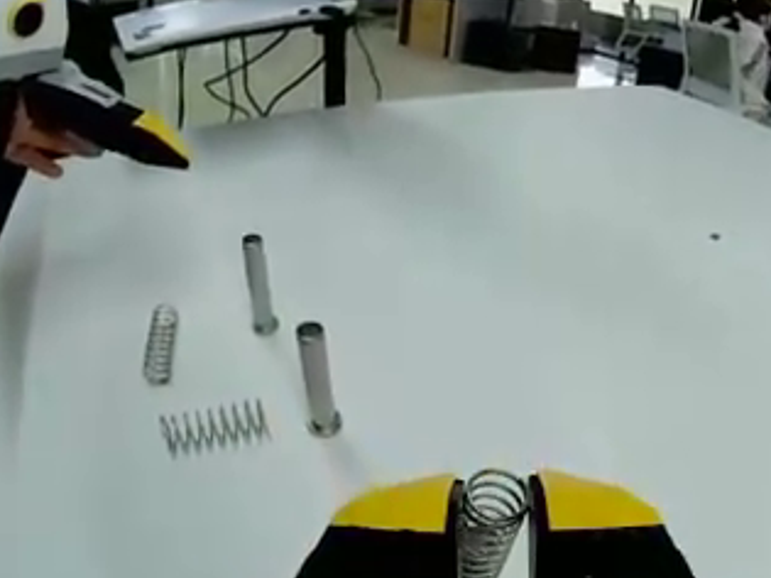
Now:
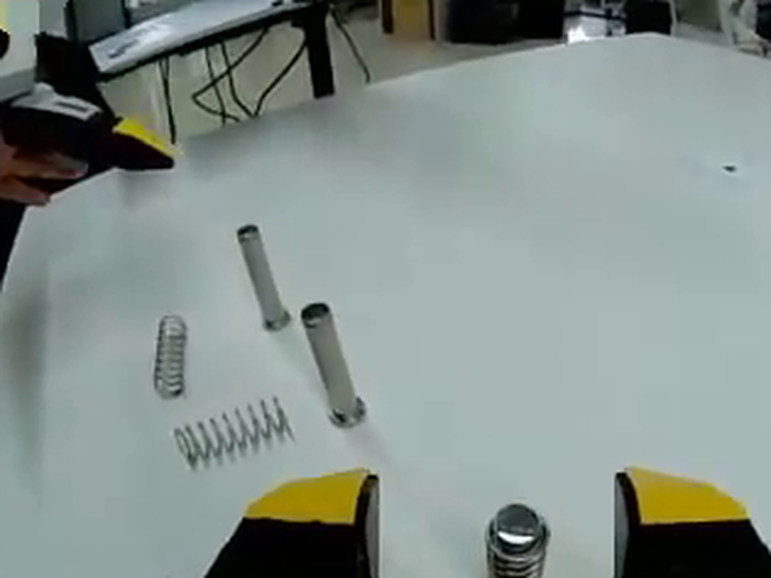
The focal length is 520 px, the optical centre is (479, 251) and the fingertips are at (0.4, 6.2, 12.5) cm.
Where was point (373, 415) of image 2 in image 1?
[348, 428]
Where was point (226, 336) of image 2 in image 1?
[216, 333]
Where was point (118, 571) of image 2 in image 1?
[92, 547]
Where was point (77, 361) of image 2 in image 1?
[63, 333]
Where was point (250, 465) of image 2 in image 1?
[229, 460]
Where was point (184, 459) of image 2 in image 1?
[165, 446]
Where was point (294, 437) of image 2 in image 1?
[273, 439]
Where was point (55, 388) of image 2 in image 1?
[38, 356]
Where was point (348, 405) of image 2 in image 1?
[327, 417]
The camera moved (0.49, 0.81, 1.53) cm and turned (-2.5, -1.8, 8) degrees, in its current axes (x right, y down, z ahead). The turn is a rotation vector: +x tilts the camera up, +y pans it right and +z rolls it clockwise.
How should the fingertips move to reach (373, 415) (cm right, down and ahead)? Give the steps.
Match in image 1: (348, 428)
Lens distortion: small
With the camera's turn undone = (348, 428) rotated by (2.5, 1.8, -8) degrees = (391, 417)
Disparity in x = 391 - 373 = 18 px
Pixels from centre = 391 - 479 = -88 px
Depth = (focal length * move right - pixels from centre * move ahead) / disparity = (520 * 0.49 - (-88) * 1.53) / 18 = (254.8 - (-134.64)) / 18 = 389.44 / 18 = 21.6 cm
Right of the camera ~ -4.7 cm
Down from the camera ~ 7.2 cm
Offset = (right, down, depth) - fingertips = (-4.7, 7.2, 21.6) - (0.4, 6.2, 12.5) = (-5.1, 1.0, 9.1) cm
If I closed now, would that point be between the fingertips? no
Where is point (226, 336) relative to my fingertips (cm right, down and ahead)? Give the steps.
Match in image 1: (216, 333)
Lens distortion: large, but it has little effect on this depth
With the camera's turn undone = (216, 333) rotated by (2.5, 1.8, -8) degrees = (250, 343)
Disparity in x = 250 - 226 = 24 px
Pixels from centre = 250 - 479 = -229 px
Depth = (focal length * move right - pixels from centre * move ahead) / disparity = (520 * 0.49 - (-229) * 1.53) / 24 = (254.8 - (-350.37)) / 24 = 605.17 / 24 = 25.2 cm
Right of the camera ~ -13.5 cm
Down from the camera ~ 4.6 cm
Offset = (right, down, depth) - fingertips = (-13.5, 4.6, 25.2) - (0.4, 6.2, 12.5) = (-13.9, -1.6, 12.7) cm
If I closed now, would that point be between the fingertips? no
